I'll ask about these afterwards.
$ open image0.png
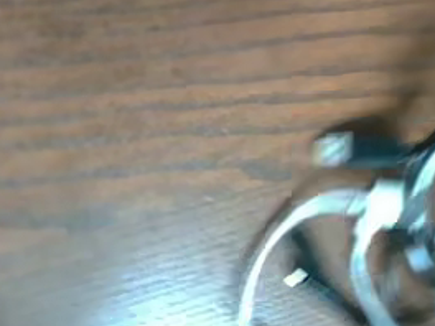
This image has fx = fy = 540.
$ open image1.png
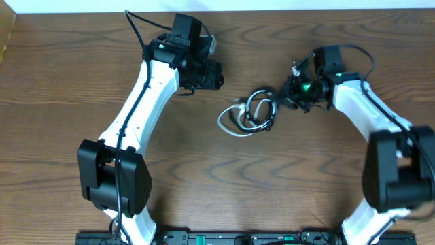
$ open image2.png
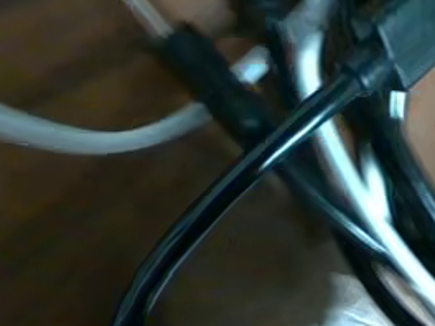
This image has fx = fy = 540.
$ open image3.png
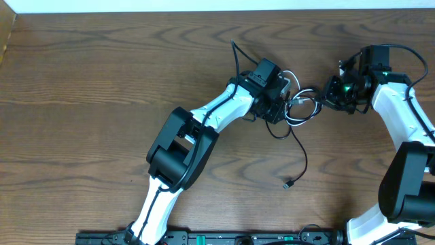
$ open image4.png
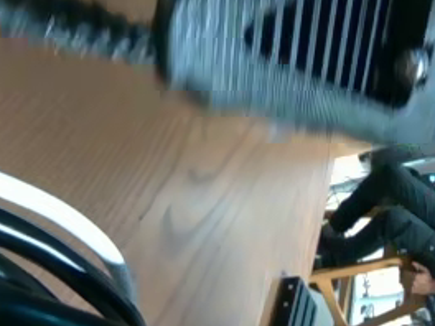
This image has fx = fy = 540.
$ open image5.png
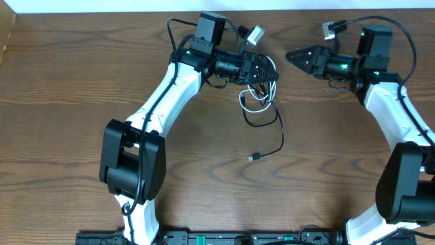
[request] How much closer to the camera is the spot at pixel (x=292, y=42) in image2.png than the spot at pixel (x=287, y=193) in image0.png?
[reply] 16.2 centimeters
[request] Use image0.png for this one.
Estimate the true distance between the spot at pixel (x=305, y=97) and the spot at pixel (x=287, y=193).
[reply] 4.6 centimeters
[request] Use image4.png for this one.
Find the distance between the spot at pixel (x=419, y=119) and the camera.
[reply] 12.4 centimeters
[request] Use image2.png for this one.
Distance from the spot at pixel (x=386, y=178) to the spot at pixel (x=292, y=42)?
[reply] 2.9 centimeters
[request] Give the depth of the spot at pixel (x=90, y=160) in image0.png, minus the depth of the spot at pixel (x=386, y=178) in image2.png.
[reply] 14.2 centimeters
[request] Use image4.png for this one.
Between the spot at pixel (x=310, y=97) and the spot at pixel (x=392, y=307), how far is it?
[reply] 223.7 centimeters
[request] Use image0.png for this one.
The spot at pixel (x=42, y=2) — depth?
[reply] 22.6 centimeters
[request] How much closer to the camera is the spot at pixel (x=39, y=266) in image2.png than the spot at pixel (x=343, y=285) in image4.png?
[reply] 209.6 centimeters
